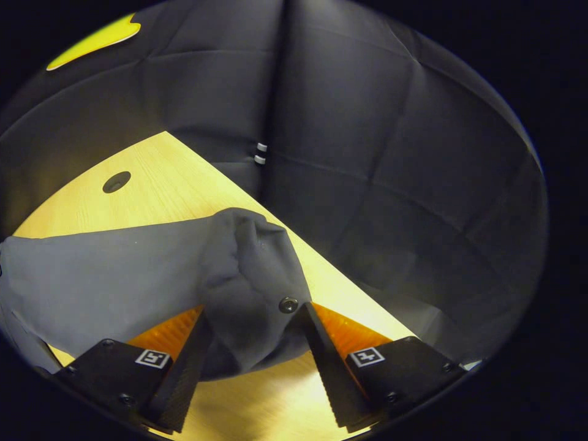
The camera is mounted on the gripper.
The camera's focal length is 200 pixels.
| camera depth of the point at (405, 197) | 15 in |
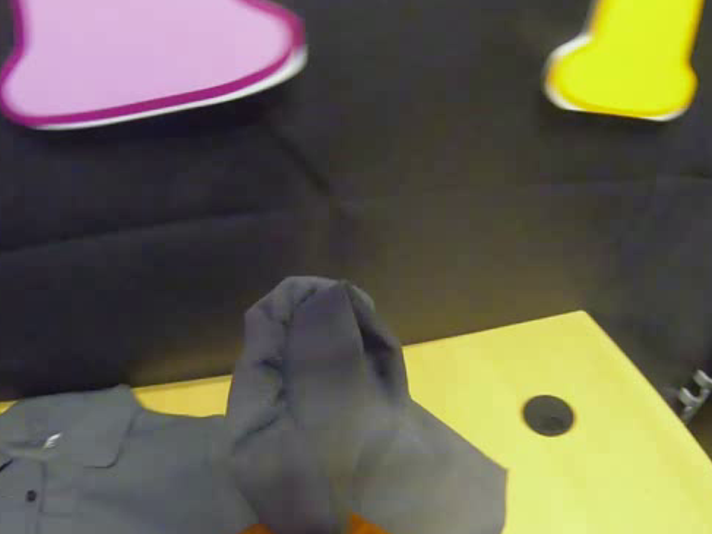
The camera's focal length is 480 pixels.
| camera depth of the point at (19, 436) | 15 in |
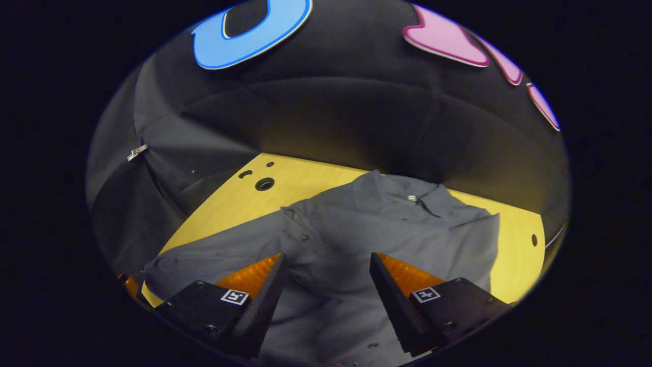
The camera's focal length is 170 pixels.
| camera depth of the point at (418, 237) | 11 in |
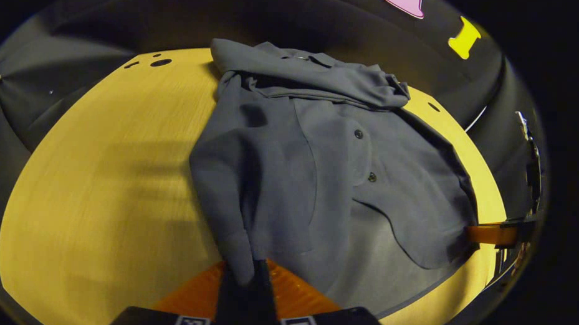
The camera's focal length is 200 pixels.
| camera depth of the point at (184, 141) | 8 in |
